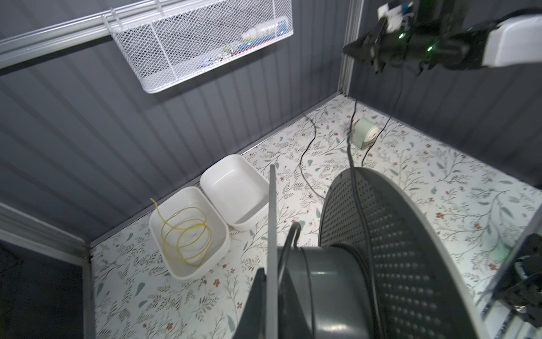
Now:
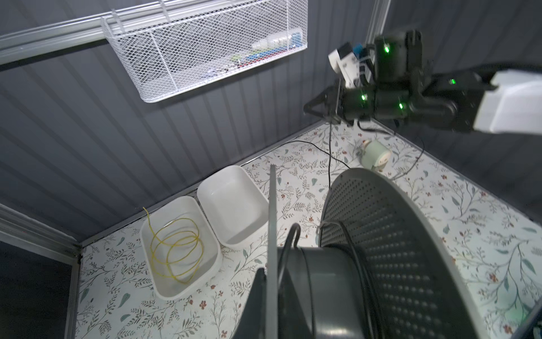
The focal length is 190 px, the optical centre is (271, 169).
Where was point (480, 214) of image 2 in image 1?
[462, 174]
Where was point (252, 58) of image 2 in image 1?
[243, 46]
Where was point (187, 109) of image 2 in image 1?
[185, 103]
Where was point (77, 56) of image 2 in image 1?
[79, 56]
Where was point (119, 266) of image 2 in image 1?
[130, 259]
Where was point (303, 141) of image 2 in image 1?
[296, 128]
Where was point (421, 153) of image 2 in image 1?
[406, 127]
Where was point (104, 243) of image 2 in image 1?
[113, 240]
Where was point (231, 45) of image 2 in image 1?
[223, 37]
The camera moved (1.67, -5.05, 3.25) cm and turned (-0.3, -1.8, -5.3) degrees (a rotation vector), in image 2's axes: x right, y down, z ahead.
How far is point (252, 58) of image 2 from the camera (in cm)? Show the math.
Match in image 1: (243, 46)
Lens distortion: small, but non-square pixels can throw off triangulation
Estimated depth ≈ 42.3 cm
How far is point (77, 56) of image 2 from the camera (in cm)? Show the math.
Match in image 1: (79, 56)
Lens distortion: small, but non-square pixels can throw off triangulation
Estimated depth ≈ 37.3 cm
